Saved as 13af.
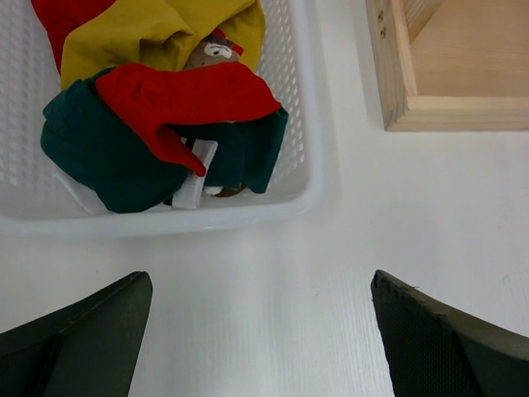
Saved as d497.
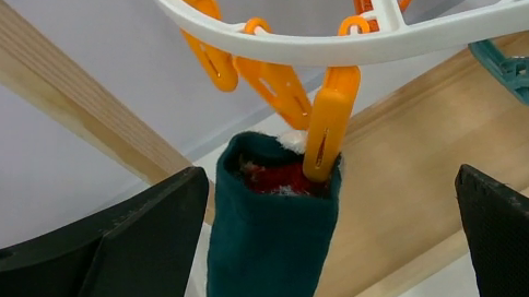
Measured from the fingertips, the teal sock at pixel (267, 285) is 8 cm away.
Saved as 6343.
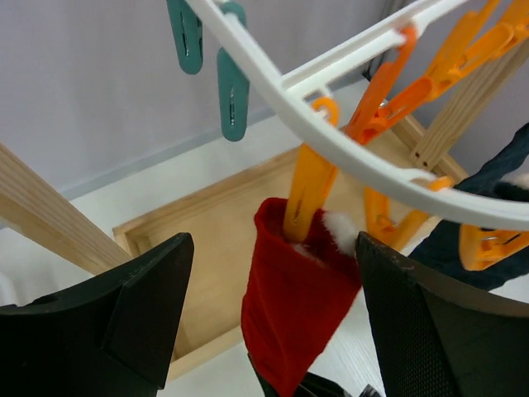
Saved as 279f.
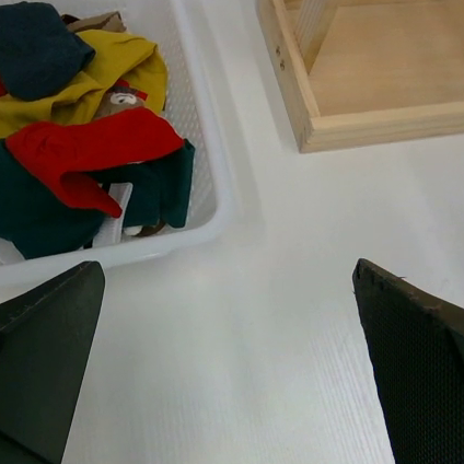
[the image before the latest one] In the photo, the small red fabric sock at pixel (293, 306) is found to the right of the gripper.
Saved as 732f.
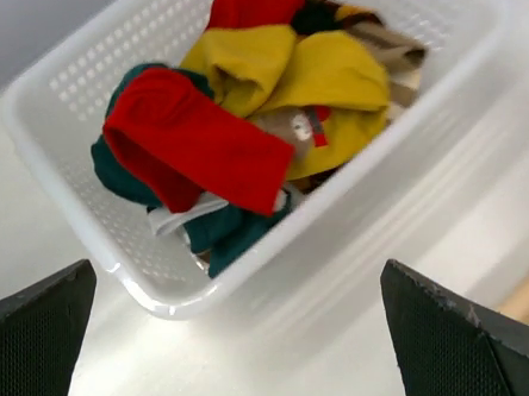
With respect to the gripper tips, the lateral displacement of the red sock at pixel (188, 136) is 4 cm left.
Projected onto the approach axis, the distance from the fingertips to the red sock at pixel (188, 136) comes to 16 cm.
